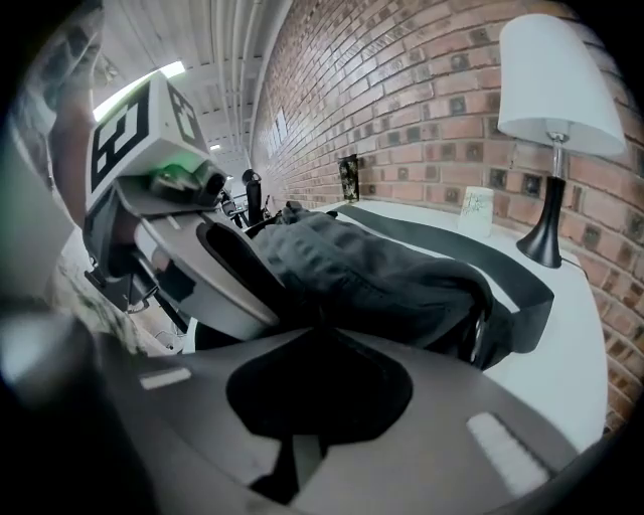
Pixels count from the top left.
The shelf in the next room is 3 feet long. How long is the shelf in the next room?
The shelf in the next room is 3 feet long.

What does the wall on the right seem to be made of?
Brick

Please report the distance between the lens and pixel (200,225).
about 8.6 centimeters

Estimate the distance between the camera and the black cloth seen at (377,287).
about 9.6 centimeters

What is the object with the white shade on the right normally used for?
Giving light

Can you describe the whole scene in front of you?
A dark, crumpled piece of fabric lies on a white surface beside a brick wall, with a dark grey strip running behind it. A lamp with a white shade and a black base stands on the right. On the left is a device with black and white markers on it, and pipes run along the white ceiling above.

Am I right that pixel (340,230) is closer to the camera than pixel (324,285), or not? (yes/no)
no

In three-dimensional space, how far apart are pixel (340,230) and the black cloth seen at (377,287)?
about 8.9 centimeters

